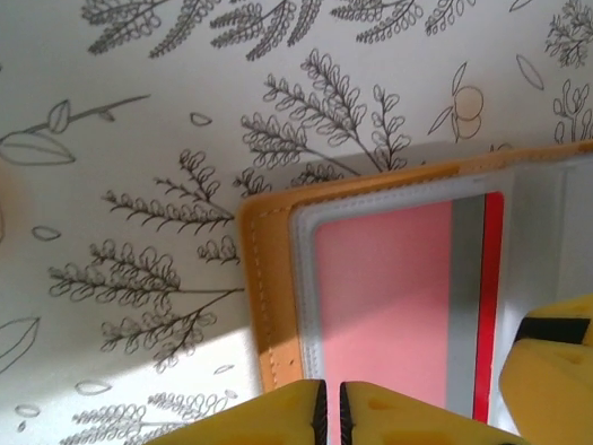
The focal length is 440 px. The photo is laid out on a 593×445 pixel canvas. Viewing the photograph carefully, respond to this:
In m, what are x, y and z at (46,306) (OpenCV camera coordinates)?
(-0.051, 0.017, 0.093)

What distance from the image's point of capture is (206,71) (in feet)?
0.299

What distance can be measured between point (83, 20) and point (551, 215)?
0.400ft

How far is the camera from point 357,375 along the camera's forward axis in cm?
11.5

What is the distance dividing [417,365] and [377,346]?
0.050 ft

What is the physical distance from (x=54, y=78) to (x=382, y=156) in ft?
0.233

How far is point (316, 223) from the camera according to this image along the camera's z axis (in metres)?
0.101

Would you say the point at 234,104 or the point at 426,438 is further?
the point at 234,104

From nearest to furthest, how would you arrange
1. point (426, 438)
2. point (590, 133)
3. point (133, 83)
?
point (426, 438), point (133, 83), point (590, 133)

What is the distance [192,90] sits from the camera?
9.1cm

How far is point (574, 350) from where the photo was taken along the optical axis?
9.0 centimetres

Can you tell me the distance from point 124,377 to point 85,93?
0.205 ft

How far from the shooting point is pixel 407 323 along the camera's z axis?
115mm

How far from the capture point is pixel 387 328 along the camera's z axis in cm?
11.4

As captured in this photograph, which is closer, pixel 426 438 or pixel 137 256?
pixel 426 438

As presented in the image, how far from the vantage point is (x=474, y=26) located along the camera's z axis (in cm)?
10.8

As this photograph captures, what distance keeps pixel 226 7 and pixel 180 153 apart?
0.030 metres

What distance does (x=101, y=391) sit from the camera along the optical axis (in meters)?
0.101

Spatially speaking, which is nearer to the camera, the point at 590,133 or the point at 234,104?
the point at 234,104

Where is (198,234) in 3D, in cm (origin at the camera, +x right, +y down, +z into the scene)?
(-2.2, 0.3, 9.9)

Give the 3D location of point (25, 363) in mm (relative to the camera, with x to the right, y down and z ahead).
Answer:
(-57, 30, 94)

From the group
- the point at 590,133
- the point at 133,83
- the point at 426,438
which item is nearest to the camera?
the point at 426,438

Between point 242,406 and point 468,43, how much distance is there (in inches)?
3.89
